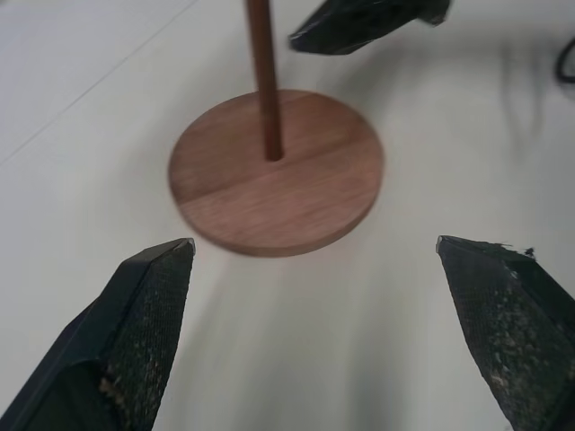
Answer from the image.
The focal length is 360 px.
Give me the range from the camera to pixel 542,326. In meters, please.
about 0.062 m
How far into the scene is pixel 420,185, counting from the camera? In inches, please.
about 8.7 in
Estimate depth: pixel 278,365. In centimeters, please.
about 16.6 cm
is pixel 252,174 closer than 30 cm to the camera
yes
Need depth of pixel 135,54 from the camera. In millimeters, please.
about 333 mm
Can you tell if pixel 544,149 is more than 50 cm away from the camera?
no
